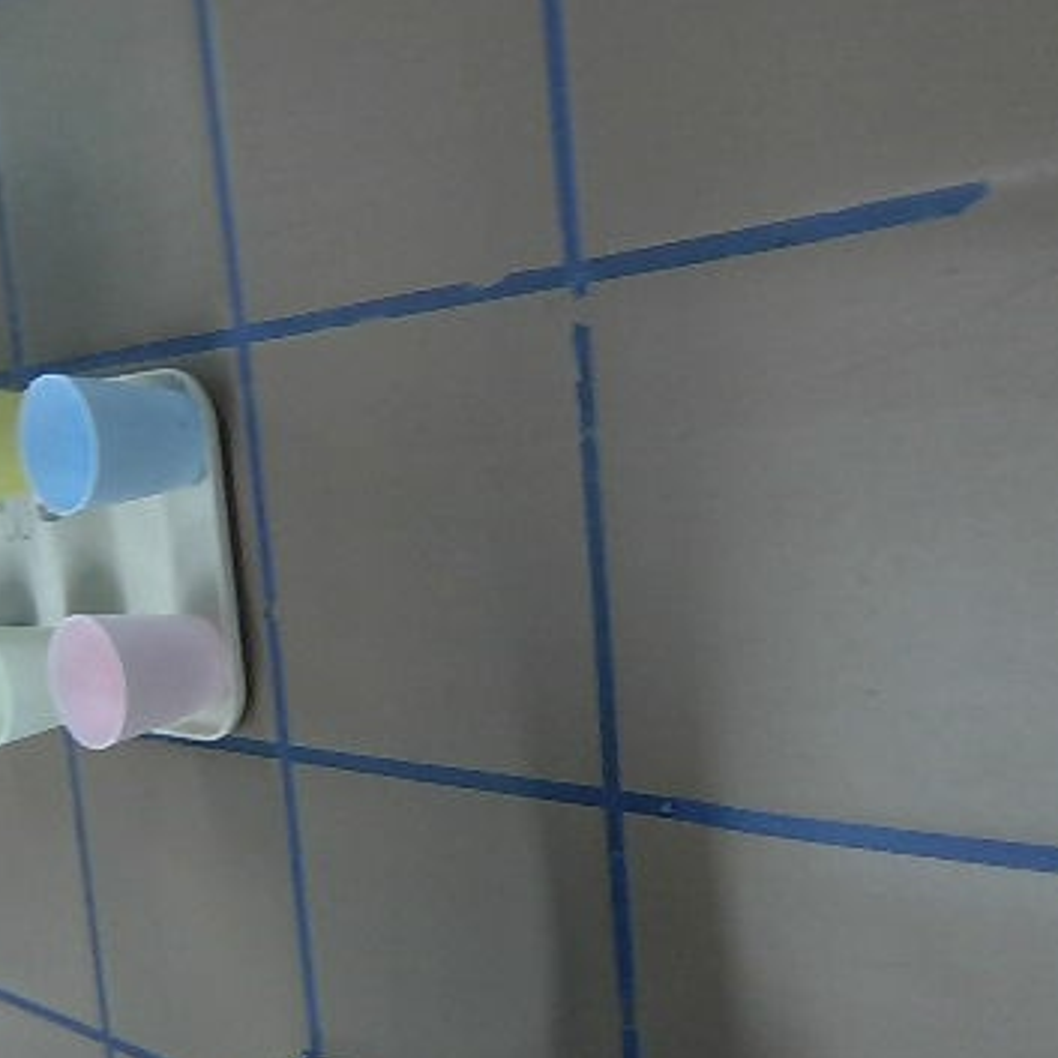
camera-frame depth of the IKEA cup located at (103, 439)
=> Approximately 743 millimetres.
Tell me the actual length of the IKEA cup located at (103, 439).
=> I make the IKEA cup located at (103, 439) about 101 millimetres.
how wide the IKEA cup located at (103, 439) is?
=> Probably around 65 millimetres.
